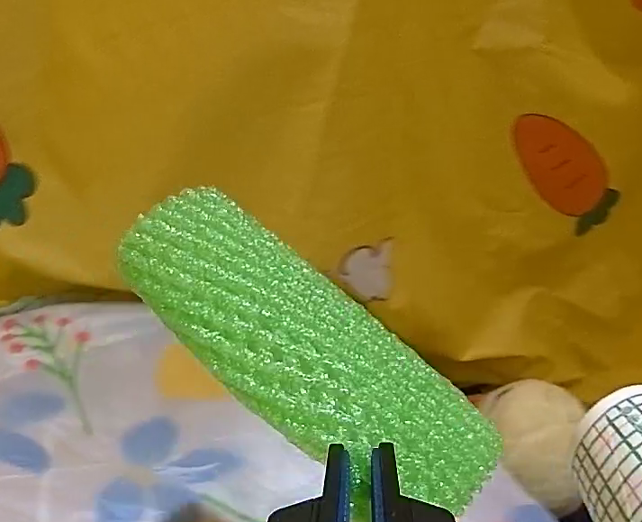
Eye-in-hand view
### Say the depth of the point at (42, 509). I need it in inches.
10.0 in.

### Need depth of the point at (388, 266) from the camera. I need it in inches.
16.9 in.

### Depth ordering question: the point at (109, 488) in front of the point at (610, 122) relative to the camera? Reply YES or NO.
YES.

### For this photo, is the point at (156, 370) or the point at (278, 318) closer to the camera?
The point at (278, 318).

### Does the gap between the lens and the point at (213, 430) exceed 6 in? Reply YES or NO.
YES.

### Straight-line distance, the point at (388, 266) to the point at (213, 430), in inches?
7.3 in.

